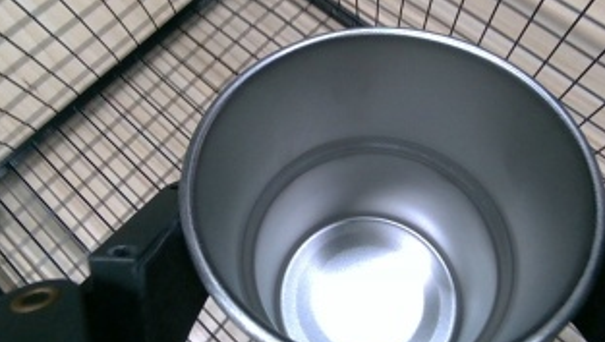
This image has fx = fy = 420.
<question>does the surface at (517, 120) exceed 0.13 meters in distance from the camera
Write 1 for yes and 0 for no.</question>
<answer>0</answer>
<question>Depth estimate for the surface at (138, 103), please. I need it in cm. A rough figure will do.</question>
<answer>The surface at (138, 103) sits about 21 centimeters away.</answer>
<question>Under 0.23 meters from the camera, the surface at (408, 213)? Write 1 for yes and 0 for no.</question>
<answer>1</answer>
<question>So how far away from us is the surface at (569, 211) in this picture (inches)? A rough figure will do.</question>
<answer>Estimated at 3 inches.</answer>
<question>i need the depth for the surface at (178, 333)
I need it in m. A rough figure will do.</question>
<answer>It's roughly 0.08 meters from the lens.</answer>
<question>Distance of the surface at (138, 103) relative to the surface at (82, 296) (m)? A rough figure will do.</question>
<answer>Best guess: 0.16 meters.</answer>
